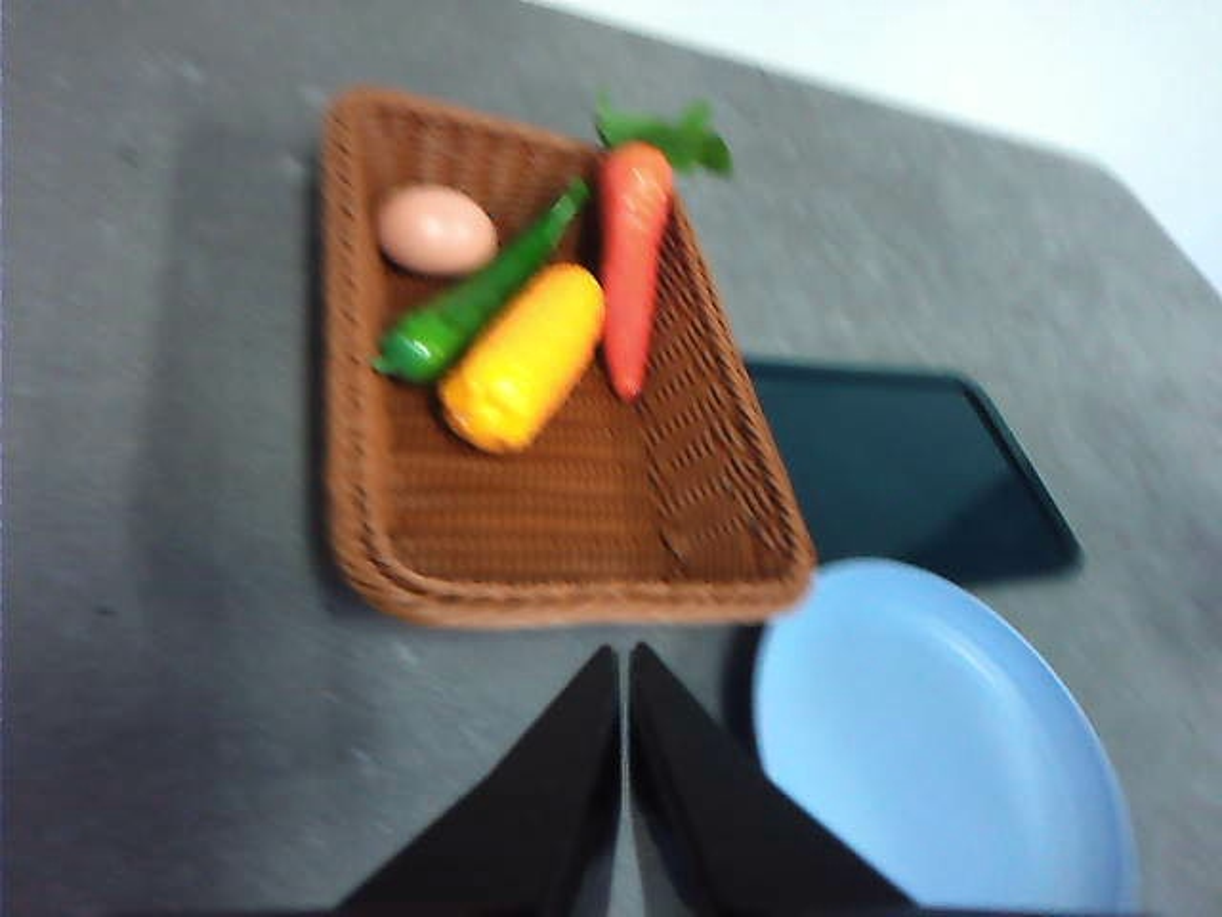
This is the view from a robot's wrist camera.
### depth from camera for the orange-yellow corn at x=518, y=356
37.9 centimeters

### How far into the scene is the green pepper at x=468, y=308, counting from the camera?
40.7 centimeters

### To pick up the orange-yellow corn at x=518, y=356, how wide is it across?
4.8 centimeters

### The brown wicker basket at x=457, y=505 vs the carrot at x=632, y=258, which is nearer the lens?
The brown wicker basket

